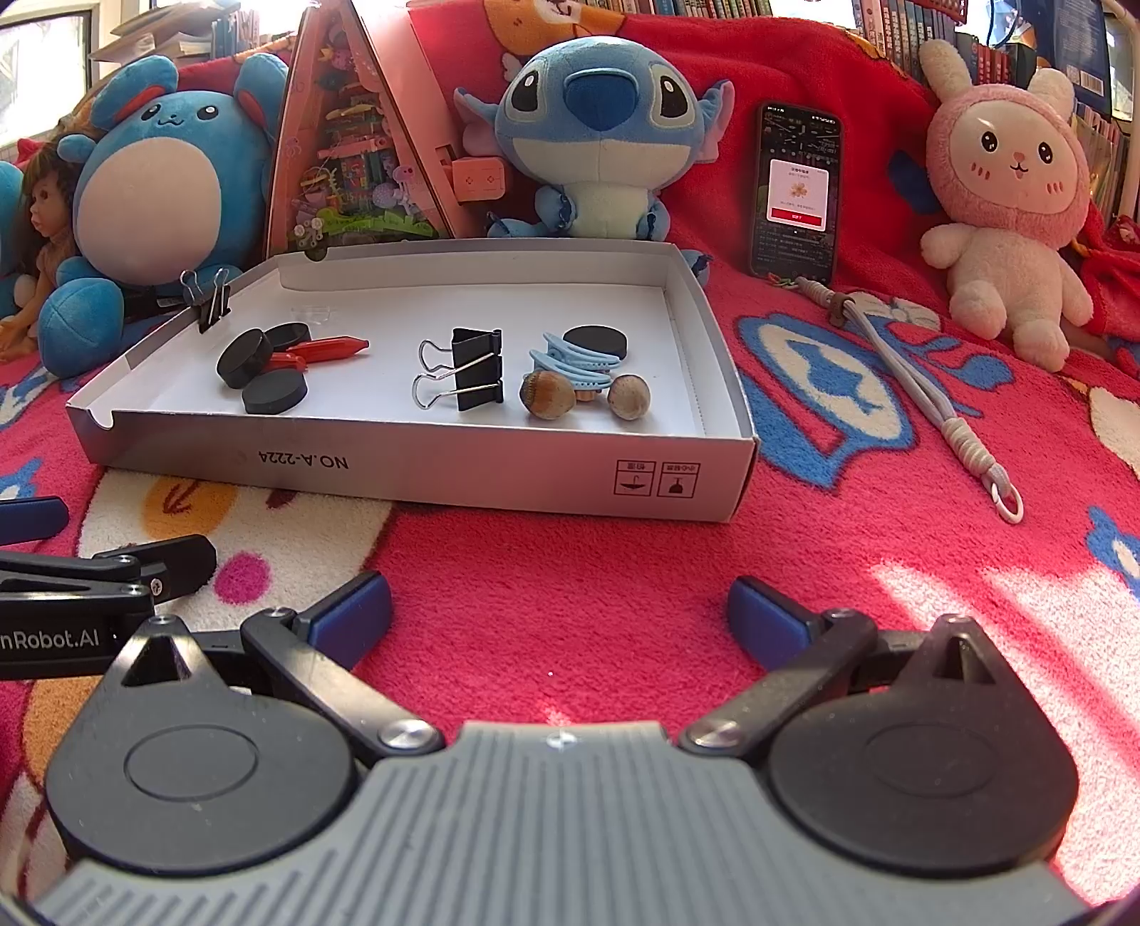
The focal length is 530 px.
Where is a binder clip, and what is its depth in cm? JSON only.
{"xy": [477, 352], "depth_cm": 21.4}
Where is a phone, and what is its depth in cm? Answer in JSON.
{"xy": [797, 142], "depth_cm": 36.1}
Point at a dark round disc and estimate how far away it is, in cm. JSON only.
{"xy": [599, 339], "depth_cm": 26.8}
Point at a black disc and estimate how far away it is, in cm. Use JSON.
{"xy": [275, 390], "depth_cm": 22.1}
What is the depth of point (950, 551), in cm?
15.6
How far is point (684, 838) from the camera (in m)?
0.04
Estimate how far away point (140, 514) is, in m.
0.17
